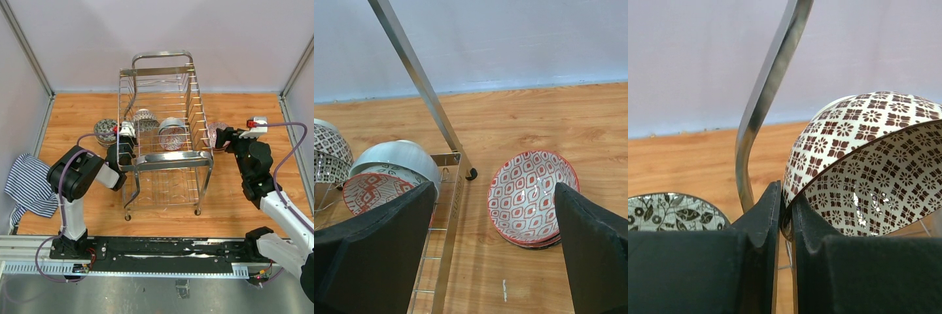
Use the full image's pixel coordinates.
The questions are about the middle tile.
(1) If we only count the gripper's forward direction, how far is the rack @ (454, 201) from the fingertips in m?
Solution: 0.093 meters.
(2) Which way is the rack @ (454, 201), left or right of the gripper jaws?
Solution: Left.
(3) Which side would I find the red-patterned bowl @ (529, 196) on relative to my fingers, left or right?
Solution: Right.
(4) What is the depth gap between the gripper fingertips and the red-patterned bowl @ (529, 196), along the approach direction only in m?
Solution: 0.105 meters.
